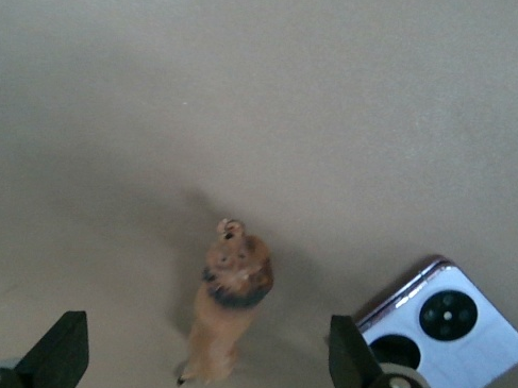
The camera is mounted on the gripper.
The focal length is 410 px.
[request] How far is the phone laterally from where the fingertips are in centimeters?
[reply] 12.4 cm right
